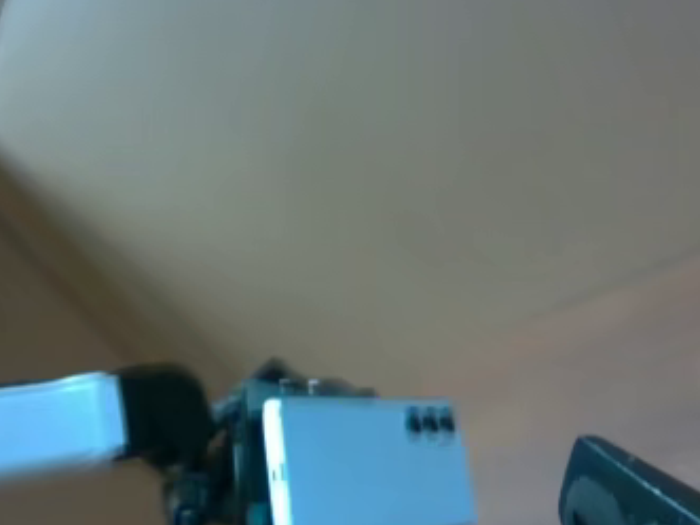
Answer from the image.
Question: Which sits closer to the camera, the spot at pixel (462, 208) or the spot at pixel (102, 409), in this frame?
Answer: The spot at pixel (102, 409).

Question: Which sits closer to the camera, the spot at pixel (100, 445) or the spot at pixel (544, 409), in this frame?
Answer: The spot at pixel (100, 445).

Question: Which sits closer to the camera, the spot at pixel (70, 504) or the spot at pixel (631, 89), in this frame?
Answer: The spot at pixel (631, 89).

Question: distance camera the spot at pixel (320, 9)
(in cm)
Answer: 67.0 centimetres.

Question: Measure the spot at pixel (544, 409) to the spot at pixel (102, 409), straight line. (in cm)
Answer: 39.9 centimetres.

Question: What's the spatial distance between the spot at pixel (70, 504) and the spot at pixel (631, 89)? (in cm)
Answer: 84.7 centimetres.

